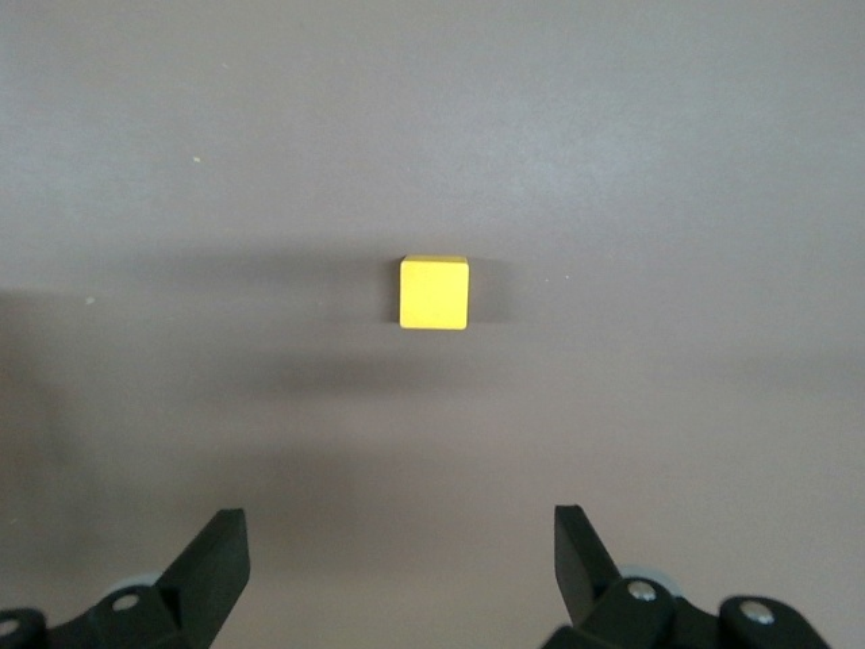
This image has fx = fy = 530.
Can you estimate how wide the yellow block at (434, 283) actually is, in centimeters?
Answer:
5.1 centimeters
